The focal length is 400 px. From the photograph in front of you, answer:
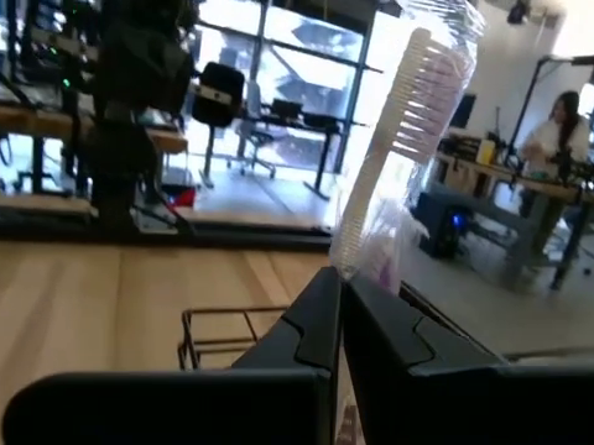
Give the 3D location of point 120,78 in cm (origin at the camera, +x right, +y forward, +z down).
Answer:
(-14.4, 33.0, -11.8)

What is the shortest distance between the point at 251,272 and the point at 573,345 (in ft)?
8.104

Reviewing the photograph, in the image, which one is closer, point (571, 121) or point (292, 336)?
point (292, 336)

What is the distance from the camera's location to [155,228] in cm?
55.9

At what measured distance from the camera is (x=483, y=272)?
3119mm

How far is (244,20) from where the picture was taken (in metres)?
4.022

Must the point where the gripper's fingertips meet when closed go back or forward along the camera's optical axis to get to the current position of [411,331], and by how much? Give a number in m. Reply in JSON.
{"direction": "back", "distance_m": 0.042}

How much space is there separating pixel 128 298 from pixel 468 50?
407mm

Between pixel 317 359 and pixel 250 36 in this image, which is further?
pixel 250 36

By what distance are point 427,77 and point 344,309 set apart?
0.205 ft

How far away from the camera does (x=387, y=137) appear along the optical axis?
10.3cm

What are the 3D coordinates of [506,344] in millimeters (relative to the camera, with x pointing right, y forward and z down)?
(1135, 2131, 659)

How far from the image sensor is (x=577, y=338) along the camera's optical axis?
2370 millimetres

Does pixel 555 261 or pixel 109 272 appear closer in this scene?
pixel 109 272

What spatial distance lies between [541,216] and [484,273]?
60.4 centimetres

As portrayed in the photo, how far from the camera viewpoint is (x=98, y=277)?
449 millimetres

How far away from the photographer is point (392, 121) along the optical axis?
10.3 cm

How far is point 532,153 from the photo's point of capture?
3267mm

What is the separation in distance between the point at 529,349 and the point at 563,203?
57.22 inches

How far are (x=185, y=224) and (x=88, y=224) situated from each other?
123 millimetres

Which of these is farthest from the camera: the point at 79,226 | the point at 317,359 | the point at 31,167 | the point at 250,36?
the point at 250,36

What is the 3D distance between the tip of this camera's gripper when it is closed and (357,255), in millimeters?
11

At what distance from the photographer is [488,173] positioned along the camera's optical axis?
3.185 meters

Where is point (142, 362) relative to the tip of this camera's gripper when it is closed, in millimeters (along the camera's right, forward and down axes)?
(-142, 228, 99)

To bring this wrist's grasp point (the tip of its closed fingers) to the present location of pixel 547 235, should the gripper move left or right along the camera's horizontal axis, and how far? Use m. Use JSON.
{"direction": "right", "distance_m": 1.965}

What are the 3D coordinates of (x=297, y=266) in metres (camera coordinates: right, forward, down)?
(0.001, 0.585, 0.063)

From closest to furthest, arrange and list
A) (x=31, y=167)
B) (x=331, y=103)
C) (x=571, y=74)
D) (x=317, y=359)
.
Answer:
(x=317, y=359) → (x=31, y=167) → (x=571, y=74) → (x=331, y=103)
